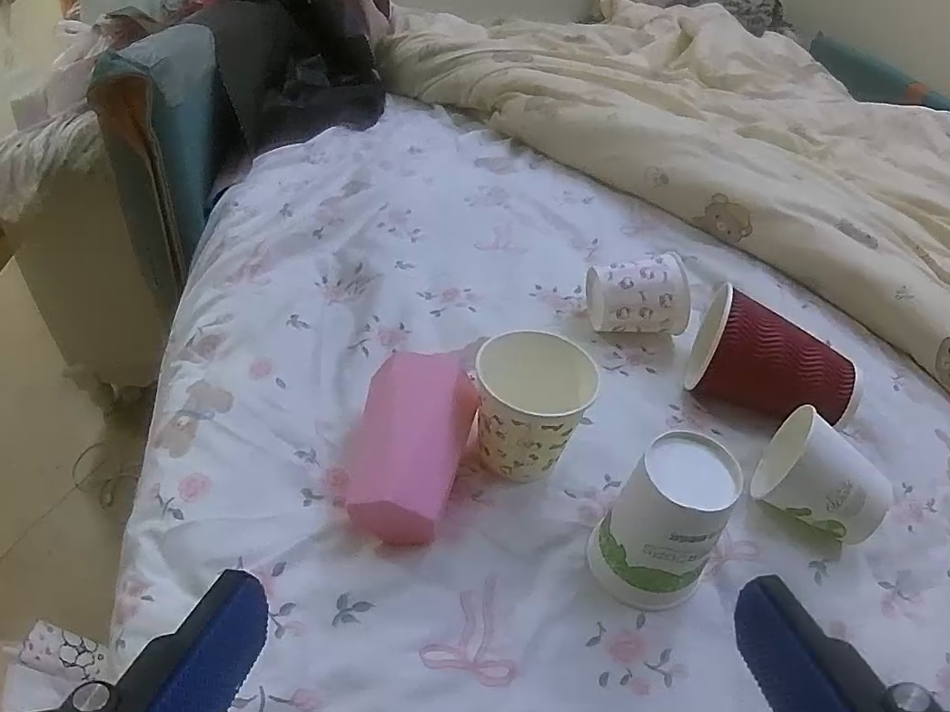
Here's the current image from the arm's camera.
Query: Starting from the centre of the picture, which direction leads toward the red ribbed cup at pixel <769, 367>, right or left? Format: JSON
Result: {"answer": "right"}
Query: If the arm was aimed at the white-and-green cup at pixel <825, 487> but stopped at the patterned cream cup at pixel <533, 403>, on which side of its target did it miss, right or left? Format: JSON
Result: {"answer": "left"}
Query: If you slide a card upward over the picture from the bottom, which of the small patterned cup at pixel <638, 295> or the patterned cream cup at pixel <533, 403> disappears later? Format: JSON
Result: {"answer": "the small patterned cup"}
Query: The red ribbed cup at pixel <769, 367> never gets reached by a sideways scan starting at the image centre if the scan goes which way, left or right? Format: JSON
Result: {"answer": "left"}
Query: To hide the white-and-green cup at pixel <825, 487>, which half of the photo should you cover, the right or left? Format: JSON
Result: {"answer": "right"}
